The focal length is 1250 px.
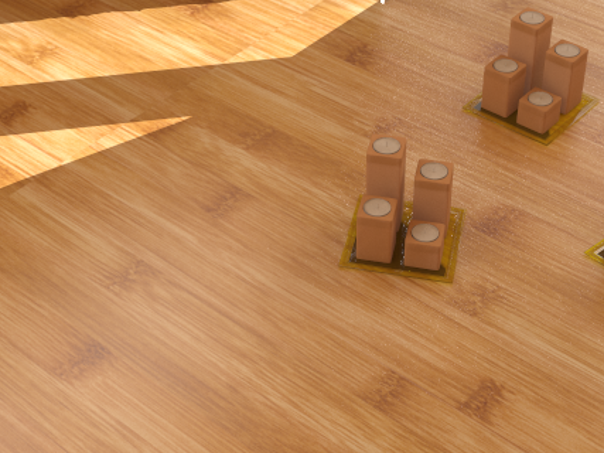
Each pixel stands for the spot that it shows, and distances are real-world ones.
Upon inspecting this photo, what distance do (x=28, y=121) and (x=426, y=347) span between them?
705 millimetres

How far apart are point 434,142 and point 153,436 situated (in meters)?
0.62

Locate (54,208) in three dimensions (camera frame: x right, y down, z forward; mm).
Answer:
(-331, -23, 1663)

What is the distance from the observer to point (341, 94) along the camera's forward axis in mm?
1851

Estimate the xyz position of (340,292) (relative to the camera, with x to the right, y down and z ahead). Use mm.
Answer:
(46, 79, 1539)

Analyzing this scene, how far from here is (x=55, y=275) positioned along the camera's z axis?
5.14 feet

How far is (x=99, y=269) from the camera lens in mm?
1574

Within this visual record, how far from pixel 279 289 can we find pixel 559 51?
21.6 inches

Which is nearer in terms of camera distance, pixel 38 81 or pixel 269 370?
pixel 269 370

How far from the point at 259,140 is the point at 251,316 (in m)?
0.34

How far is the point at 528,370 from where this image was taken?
4.74 ft

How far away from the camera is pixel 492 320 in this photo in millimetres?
1501

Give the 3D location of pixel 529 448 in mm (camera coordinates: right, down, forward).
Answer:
(239, 232, 1361)

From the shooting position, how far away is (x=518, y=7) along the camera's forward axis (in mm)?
2024

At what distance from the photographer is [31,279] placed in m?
1.56

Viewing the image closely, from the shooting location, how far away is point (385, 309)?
4.98ft

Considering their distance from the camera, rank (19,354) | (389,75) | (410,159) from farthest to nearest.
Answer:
1. (389,75)
2. (410,159)
3. (19,354)

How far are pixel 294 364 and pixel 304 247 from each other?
199 millimetres

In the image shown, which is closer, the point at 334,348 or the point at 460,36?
the point at 334,348

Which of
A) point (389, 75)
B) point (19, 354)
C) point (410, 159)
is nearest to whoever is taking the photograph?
point (19, 354)

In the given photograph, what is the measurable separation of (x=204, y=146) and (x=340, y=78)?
25 cm

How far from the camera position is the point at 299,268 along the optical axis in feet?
5.16
